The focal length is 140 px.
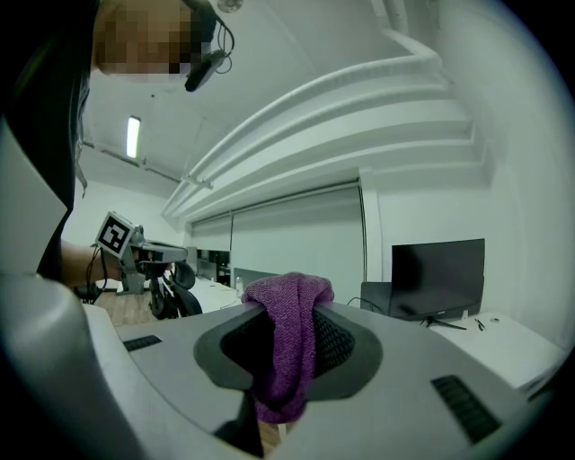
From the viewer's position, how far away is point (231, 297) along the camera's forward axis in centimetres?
108.9

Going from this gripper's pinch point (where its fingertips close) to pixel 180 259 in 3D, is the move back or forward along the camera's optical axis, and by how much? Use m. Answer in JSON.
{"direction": "forward", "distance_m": 0.154}

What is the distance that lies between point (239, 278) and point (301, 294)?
3.969 feet

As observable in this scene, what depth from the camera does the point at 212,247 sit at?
2127 millimetres

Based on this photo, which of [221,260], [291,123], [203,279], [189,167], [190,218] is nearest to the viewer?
[291,123]

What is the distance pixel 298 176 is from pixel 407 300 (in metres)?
1.149

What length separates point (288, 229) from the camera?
1.383 meters

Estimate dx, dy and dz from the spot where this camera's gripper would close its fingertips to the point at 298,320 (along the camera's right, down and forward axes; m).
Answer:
(0.012, 0.009, -0.025)

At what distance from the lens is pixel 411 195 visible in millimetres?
707

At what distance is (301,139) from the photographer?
3.505ft

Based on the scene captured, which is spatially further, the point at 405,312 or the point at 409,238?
the point at 409,238

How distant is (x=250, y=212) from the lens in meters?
1.722

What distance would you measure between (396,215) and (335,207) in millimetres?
509

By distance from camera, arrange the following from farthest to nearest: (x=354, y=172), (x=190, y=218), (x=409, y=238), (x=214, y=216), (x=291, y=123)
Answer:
(x=190, y=218) → (x=214, y=216) → (x=354, y=172) → (x=291, y=123) → (x=409, y=238)

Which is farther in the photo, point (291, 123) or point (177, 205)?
point (177, 205)

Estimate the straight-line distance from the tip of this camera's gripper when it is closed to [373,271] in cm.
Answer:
86.8

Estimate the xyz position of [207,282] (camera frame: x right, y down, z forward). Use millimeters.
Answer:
(-1040, 673, 1473)

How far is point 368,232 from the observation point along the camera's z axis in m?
0.813

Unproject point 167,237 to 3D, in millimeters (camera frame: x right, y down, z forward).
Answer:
(-3017, 222, 2660)

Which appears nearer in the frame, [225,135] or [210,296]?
[210,296]

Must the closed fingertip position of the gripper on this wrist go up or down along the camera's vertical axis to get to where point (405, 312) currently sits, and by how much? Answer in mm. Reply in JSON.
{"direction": "down", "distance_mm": 345}

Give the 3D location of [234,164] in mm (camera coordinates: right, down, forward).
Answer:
(-547, -617, 1189)

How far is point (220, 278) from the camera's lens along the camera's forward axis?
1925 millimetres

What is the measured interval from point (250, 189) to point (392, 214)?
1375mm

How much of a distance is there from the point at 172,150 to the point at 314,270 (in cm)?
367.3

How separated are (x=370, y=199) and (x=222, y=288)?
5.248 ft

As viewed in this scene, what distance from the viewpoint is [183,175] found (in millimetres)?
1264
